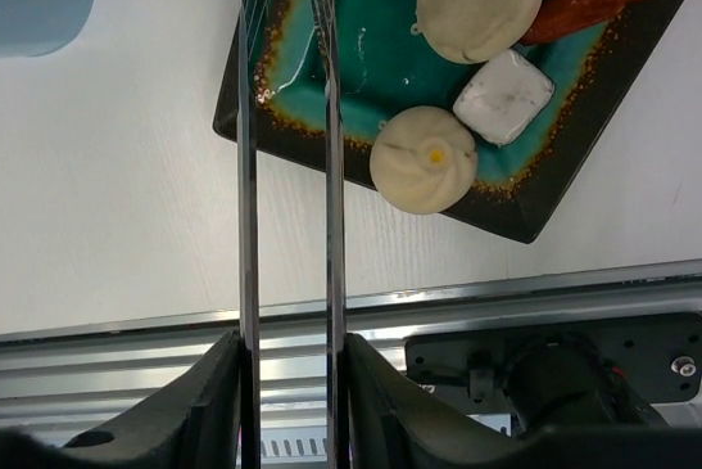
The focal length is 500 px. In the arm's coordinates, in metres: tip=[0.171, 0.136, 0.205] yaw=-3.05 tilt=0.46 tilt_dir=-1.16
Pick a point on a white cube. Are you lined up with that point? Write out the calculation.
White cube: at (505, 97)
Where the gripper would land: (343, 183)
Error right in the image ≈ 0.085 m
Error up in the image ≈ 0.055 m
Image right, in the arm's axes = (cos(yaw), sin(yaw)) = (cos(-3.05), sin(-3.05)) = (-0.996, -0.091)
Image up, in the arm's axes = (-sin(yaw), cos(yaw)) = (0.091, -0.996)
Move = error right * image right + error up * image up = 0.085 * (-0.996, -0.091) + 0.055 * (0.091, -0.996) = (-0.080, -0.063) m
Target = tip + move = (0.171, 0.136) + (-0.080, -0.063) = (0.091, 0.073) m
Length of the move = sqrt((-0.080)^2 + (-0.063)^2) = 0.102 m
Lined up (within 0.02 m)? 0.102 >= 0.02, so no
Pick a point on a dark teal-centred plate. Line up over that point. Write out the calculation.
Dark teal-centred plate: at (524, 210)
Where the gripper would land: (343, 183)
Error right in the image ≈ 0.110 m
Error up in the image ≈ -0.010 m
Image right, in the arm's axes = (cos(yaw), sin(yaw)) = (cos(-3.05), sin(-3.05)) = (-0.996, -0.091)
Image up, in the arm's axes = (-sin(yaw), cos(yaw)) = (0.091, -0.996)
Move = error right * image right + error up * image up = 0.110 * (-0.996, -0.091) + (-0.010) * (0.091, -0.996) = (-0.110, 0.000) m
Target = tip + move = (0.171, 0.136) + (-0.110, 0.000) = (0.061, 0.136) m
Length of the move = sqrt((-0.110)^2 + 0.000^2) = 0.110 m
Lined up before moving (within 0.02 m)? 0.110 >= 0.02, so no
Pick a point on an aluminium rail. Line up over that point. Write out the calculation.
Aluminium rail: at (460, 301)
Where the gripper would land: (343, 183)
Error right in the image ≈ 0.085 m
Error up in the image ≈ -0.087 m
Image right, in the arm's axes = (cos(yaw), sin(yaw)) = (cos(-3.05), sin(-3.05)) = (-0.996, -0.091)
Image up, in the arm's axes = (-sin(yaw), cos(yaw)) = (0.091, -0.996)
Move = error right * image right + error up * image up = 0.085 * (-0.996, -0.091) + (-0.087) * (0.091, -0.996) = (-0.093, 0.079) m
Target = tip + move = (0.171, 0.136) + (-0.093, 0.079) = (0.078, 0.215) m
Length of the move = sqrt((-0.093)^2 + 0.079^2) = 0.122 m
Lined up before moving (within 0.02 m)? 0.122 >= 0.02, so no
